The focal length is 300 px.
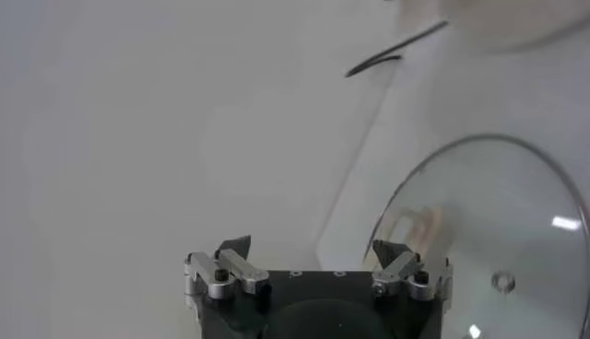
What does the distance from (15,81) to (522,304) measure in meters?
0.759

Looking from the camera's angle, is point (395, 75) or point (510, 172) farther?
point (395, 75)

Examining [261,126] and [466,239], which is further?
[261,126]

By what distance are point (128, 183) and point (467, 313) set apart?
0.585 m

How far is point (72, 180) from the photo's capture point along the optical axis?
56.6cm

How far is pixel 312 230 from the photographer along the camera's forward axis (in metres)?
0.662

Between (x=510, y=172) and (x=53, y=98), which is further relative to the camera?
(x=53, y=98)

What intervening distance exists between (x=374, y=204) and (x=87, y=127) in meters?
0.533

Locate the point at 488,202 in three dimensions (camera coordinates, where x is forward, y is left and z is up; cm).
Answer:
(27.0, -17.2, -2.8)

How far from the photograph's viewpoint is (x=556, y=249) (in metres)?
0.203

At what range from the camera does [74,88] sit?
0.539 meters

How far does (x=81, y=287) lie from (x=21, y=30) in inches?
18.97

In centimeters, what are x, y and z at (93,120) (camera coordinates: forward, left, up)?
(55.4, 37.5, 9.3)

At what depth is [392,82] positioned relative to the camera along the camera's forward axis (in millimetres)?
619

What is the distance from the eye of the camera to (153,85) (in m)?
0.564

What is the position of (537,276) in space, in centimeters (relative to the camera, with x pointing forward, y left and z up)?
(20.7, -16.6, -7.3)

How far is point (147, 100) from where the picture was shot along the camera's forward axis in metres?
0.566

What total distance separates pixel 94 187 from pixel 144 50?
0.903ft

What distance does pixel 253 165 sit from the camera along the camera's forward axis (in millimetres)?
630

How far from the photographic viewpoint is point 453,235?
29.3cm

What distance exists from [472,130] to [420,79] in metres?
0.199
